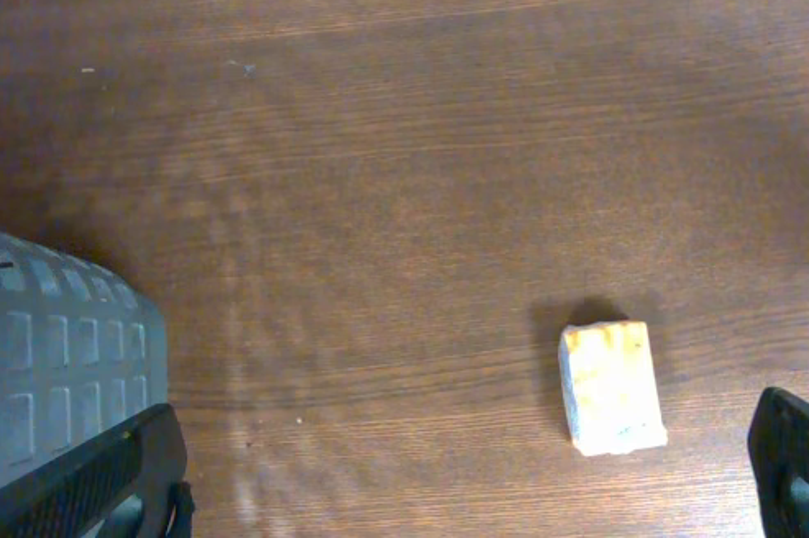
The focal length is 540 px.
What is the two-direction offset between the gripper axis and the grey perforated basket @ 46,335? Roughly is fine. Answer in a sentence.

The sideways and vertical offset from the gripper's axis to the grey perforated basket @ 46,335 is 185 millimeters to the left and 71 millimeters down.

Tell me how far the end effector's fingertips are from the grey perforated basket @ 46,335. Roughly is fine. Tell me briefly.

About 235 millimeters from the grey perforated basket @ 46,335.

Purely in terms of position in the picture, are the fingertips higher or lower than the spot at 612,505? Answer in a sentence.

The fingertips are higher in the picture.

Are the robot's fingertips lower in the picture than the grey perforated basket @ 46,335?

Yes.

